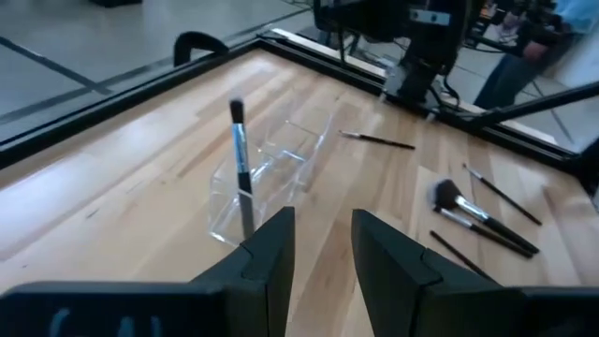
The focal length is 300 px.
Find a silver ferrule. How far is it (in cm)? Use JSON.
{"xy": [240, 141], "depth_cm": 28.1}
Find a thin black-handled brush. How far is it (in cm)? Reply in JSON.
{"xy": [474, 173], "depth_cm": 50.7}
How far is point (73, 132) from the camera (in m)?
0.358
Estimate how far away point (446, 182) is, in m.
0.445
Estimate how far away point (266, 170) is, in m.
0.392
